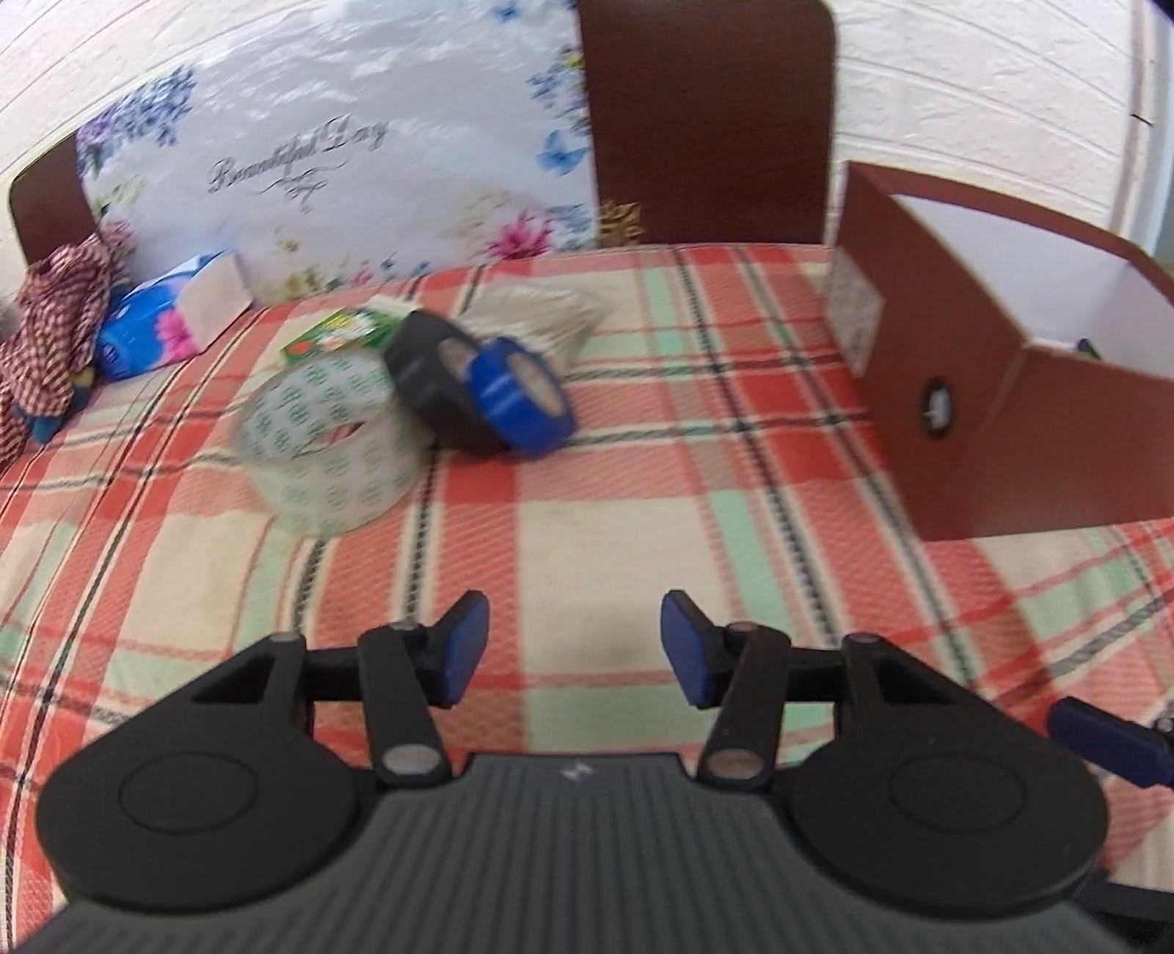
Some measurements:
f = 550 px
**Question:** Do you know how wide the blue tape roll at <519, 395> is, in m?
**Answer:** 0.055 m

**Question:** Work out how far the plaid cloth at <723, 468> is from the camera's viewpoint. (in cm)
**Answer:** 24.0 cm

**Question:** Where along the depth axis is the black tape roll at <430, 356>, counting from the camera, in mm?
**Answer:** 226 mm

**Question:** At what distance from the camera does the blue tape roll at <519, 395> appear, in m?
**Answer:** 0.228 m

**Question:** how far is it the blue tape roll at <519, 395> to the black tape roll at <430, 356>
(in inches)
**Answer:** 1.7 in

